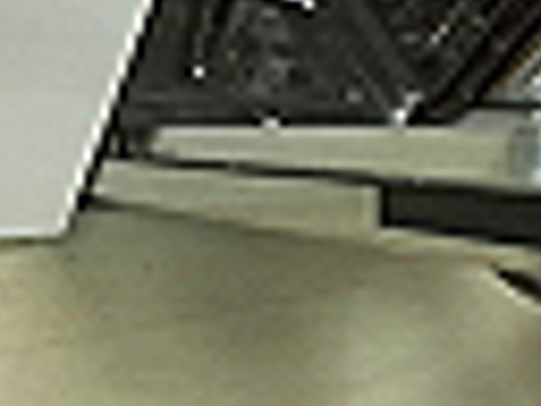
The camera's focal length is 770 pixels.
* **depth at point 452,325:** 1.32 metres
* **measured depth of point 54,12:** 0.77 metres
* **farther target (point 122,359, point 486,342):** point 486,342
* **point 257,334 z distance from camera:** 1.14 metres
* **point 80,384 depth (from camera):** 0.99 metres
